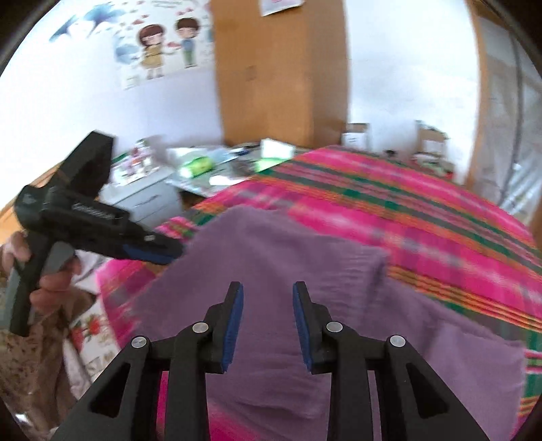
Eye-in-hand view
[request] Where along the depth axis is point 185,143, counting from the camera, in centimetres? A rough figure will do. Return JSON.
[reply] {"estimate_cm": 138}
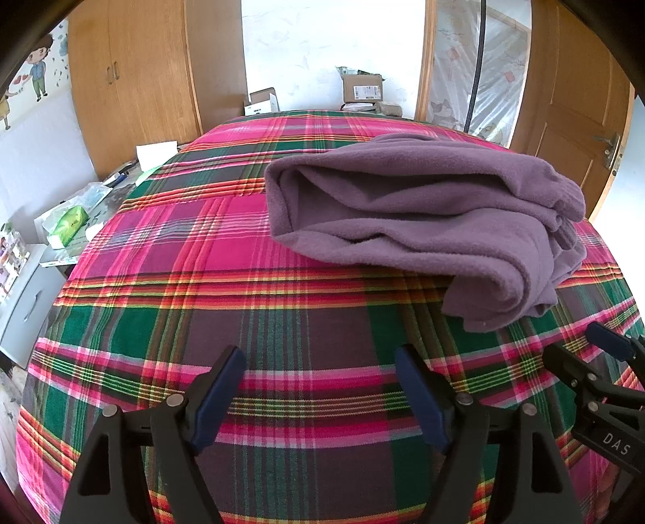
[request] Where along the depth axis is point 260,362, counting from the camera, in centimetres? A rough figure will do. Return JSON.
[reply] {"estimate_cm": 12}
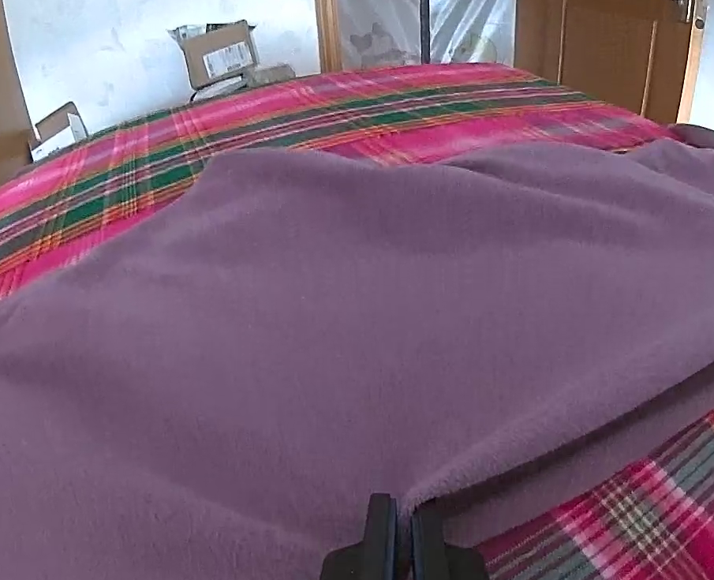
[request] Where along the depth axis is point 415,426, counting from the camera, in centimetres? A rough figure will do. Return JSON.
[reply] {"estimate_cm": 14}
